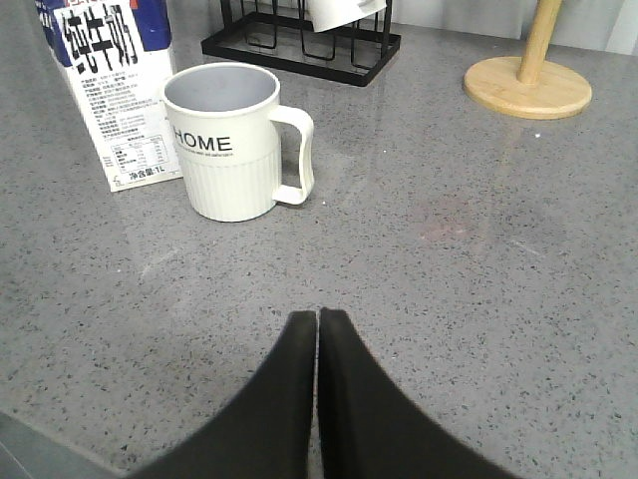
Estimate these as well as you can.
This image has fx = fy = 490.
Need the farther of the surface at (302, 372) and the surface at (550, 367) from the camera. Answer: the surface at (550, 367)
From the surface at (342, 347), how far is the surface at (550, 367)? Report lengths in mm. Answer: roughly 240 millimeters
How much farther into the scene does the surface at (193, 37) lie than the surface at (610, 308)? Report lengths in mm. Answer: roughly 316 millimeters
